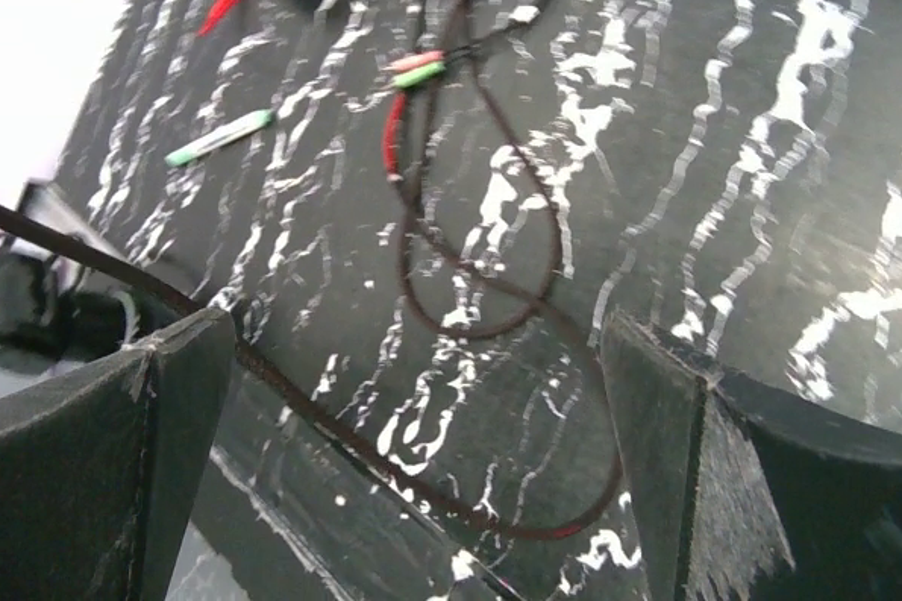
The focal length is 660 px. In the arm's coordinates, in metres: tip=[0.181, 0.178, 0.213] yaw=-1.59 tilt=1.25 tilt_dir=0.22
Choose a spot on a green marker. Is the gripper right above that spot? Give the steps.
Green marker: at (252, 122)
Spot straight below the gripper: (681, 381)
Gap right in the image ≈ -0.316 m
Gap up in the image ≈ 0.226 m
Image right, in the arm's axes = (cos(yaw), sin(yaw)) = (cos(-1.59), sin(-1.59)) = (-0.019, -1.000)
Image up, in the arm's axes = (-sin(yaw), cos(yaw)) = (1.000, -0.019)
Move = gap right × image right + gap up × image up = -0.316 × (-0.019, -1.000) + 0.226 × (1.000, -0.019) = (0.232, 0.312) m
New position = tip + move = (0.181, 0.178) + (0.232, 0.312) = (0.413, 0.490) m
Distance to move = √(0.232² + 0.312²) = 0.389 m
Lined up (within 0.02 m)? 0.389 ≥ 0.02, so no
